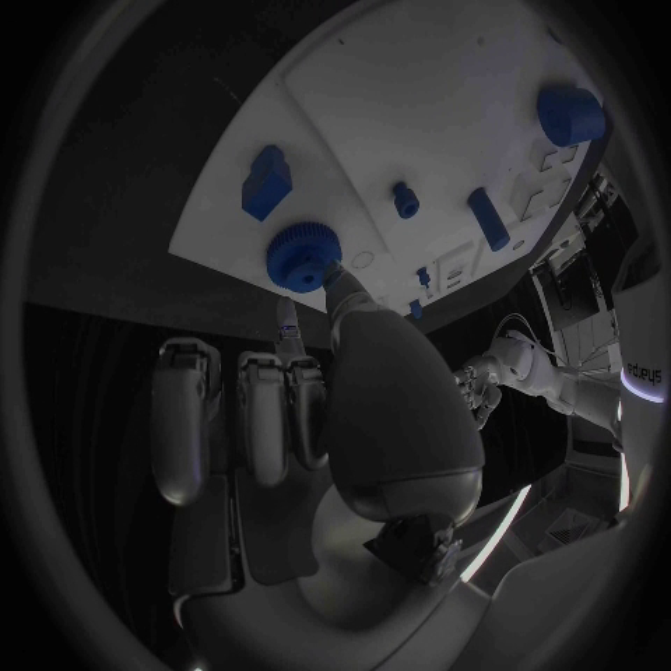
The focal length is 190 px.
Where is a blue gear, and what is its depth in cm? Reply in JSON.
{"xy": [297, 259], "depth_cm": 13.0}
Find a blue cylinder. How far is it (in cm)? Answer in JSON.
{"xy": [481, 206], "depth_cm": 9.9}
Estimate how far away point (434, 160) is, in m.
0.080
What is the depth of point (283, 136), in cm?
6.9
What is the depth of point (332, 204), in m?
0.114
